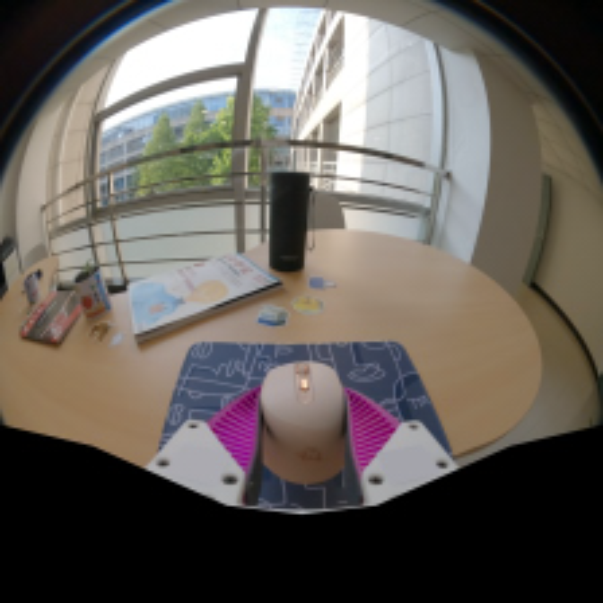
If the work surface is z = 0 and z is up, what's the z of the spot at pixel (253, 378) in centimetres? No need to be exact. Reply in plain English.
The spot at pixel (253, 378) is 0 centimetres above the work surface.
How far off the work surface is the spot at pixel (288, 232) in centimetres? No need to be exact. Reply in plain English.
Relative to the work surface, the height of the spot at pixel (288, 232) is 9 centimetres.
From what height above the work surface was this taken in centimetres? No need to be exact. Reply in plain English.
The camera is 23 centimetres above the work surface.
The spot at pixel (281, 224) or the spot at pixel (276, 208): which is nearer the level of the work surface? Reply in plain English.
The one that's lower is the spot at pixel (281, 224).
